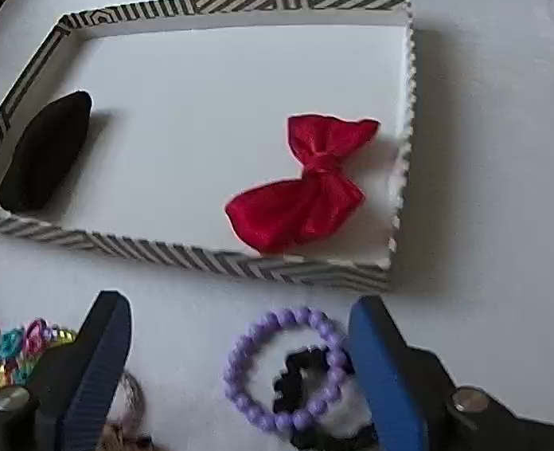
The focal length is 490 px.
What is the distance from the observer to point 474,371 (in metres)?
0.229

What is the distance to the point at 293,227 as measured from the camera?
26.6 cm

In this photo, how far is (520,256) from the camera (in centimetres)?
25.2

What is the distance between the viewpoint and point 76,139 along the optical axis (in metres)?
0.352

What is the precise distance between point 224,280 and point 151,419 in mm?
91

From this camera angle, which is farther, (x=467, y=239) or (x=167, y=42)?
(x=167, y=42)

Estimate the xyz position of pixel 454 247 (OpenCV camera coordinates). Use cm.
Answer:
(10.1, 1.4, 26.4)

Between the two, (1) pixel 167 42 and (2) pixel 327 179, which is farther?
(1) pixel 167 42

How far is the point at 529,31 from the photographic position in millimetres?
329

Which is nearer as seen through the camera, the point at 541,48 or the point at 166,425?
the point at 166,425

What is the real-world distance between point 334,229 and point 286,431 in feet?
0.354

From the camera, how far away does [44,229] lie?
295mm

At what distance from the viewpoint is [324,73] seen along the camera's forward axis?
34.9cm

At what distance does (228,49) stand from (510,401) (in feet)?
1.085

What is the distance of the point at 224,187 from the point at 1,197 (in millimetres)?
176

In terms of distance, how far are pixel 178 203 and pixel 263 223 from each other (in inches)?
2.94

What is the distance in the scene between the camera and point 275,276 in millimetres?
269

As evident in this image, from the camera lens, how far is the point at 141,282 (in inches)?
11.53

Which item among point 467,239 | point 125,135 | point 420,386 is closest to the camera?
point 420,386

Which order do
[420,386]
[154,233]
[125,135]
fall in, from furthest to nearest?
[125,135], [154,233], [420,386]

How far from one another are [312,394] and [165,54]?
308mm

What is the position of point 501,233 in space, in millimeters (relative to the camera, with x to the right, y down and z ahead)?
(131, 7, 262)

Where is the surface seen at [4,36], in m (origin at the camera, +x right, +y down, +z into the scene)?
(-0.323, -0.221, 0.483)
